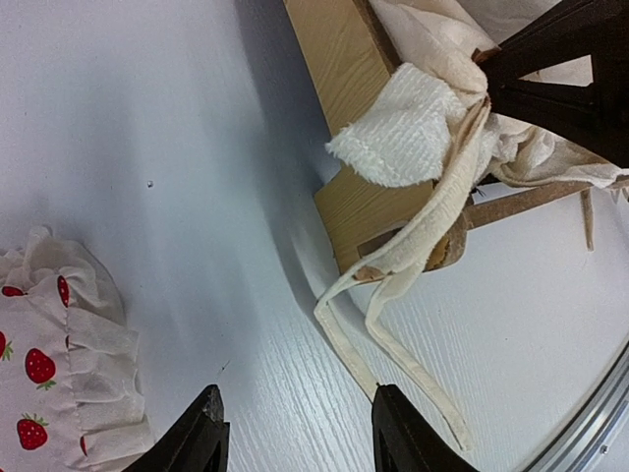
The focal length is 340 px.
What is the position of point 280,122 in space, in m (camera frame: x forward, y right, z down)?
(0.223, -0.017, -0.075)

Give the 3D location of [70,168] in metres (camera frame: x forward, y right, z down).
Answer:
(0.179, -0.153, -0.041)

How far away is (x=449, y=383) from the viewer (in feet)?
0.689

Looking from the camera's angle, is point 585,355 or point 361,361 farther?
point 585,355

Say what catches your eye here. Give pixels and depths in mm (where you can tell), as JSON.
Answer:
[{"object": "quilt tie", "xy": [410, 367]}, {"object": "pillow", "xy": [49, 364], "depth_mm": 122}]

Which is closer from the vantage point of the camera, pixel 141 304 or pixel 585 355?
pixel 141 304

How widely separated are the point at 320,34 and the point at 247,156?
0.090 m

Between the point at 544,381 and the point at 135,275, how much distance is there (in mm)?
346

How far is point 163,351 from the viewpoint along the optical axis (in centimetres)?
17.1

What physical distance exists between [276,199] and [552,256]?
0.892 feet

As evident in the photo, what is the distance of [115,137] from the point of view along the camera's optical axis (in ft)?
0.627

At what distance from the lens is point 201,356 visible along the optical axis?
0.579 ft

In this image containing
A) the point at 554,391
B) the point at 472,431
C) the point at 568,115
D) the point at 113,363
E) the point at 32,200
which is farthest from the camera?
the point at 554,391

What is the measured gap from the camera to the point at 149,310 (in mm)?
175

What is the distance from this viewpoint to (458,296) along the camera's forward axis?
227 mm

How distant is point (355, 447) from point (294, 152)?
0.656 ft

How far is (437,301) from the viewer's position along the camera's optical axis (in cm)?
22.2

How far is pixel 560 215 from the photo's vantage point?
28.3 cm
